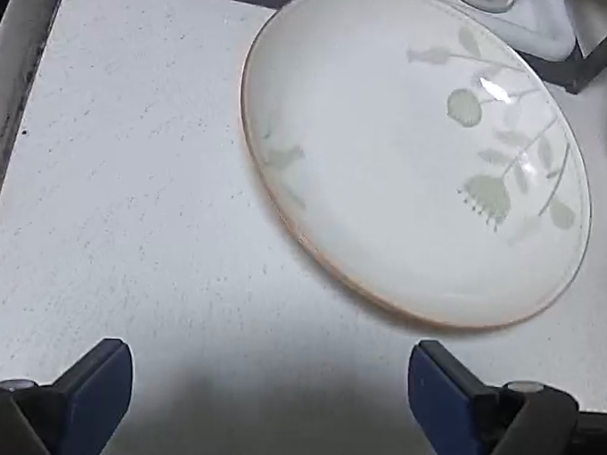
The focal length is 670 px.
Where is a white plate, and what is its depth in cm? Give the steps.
Location: (414, 151)
Edges: (274, 14), (556, 296)
Size in pixels = sqrt((556 - 274)^2 + (296 - 14)^2) = 399 px
Real size ≈ 18.2 cm
Depth = focal length * real size / size in pixels = 670 * 18.2 / 399 = 30.6 cm
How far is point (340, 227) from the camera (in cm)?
29.6
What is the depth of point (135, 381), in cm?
24.0
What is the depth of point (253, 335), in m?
0.264
